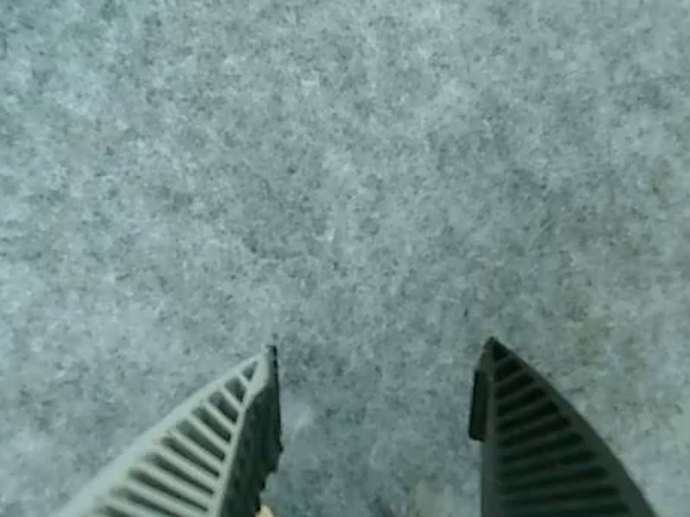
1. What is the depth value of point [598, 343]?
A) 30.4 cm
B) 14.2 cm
B)
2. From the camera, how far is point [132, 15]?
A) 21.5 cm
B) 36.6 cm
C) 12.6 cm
C)
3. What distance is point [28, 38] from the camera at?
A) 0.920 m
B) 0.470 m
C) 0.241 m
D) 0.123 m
D)
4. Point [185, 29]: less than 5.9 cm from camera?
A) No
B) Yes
A)
